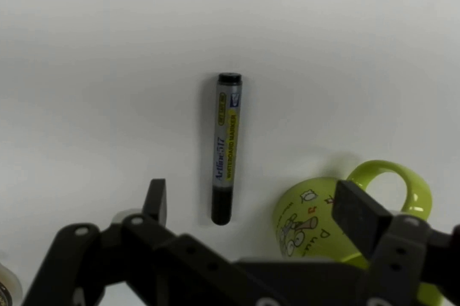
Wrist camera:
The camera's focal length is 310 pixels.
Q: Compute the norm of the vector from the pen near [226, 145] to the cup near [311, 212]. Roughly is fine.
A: 8 centimetres
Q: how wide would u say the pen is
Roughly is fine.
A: 2 centimetres
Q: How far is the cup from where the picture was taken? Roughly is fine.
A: 23 centimetres
